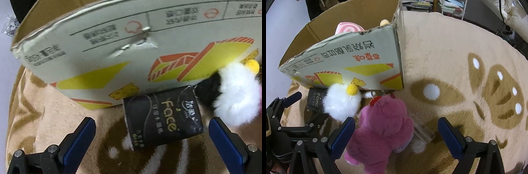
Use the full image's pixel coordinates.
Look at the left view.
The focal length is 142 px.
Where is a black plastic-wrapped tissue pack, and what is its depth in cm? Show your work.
Pixel: (163, 117)
Endpoints: (158, 92), (168, 143)
Size in pixels = √((168 - 158)² + (143 - 92)²) = 52 px
True size ≈ 4.4 cm
Distance = focal length · true size / size in pixels = 142 · 4.4 / 52 = 12.0 cm
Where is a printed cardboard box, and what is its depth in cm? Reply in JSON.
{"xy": [159, 39], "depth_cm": 7.0}
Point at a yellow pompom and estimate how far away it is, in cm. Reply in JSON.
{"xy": [252, 65], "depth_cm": 10.7}
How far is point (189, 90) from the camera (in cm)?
12.3
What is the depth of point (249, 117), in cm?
9.6
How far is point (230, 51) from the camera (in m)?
0.096
